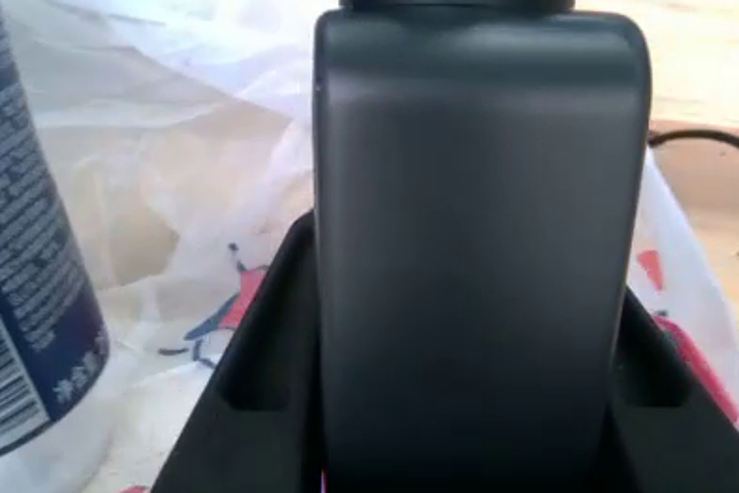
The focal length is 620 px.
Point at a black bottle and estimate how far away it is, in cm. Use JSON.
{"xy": [486, 85], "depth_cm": 6.0}
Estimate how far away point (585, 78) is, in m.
0.06
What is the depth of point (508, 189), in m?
0.06
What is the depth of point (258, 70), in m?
0.20
